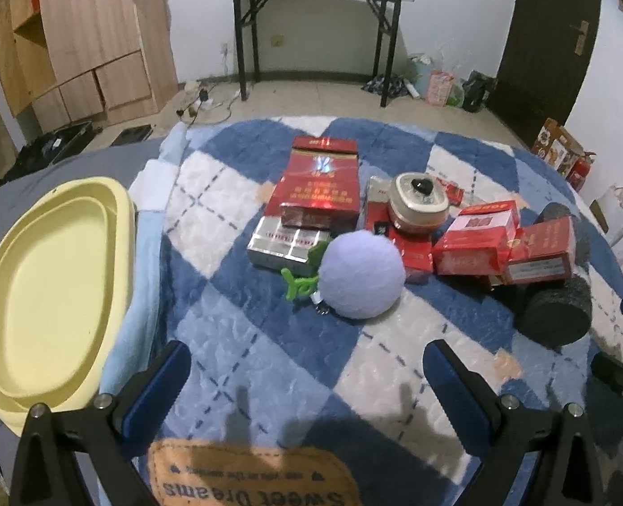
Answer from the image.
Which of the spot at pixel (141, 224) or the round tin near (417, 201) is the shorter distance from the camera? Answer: the round tin near (417, 201)
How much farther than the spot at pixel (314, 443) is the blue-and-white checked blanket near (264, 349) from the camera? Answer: 1.3 inches
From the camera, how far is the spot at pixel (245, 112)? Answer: 52.2 inches
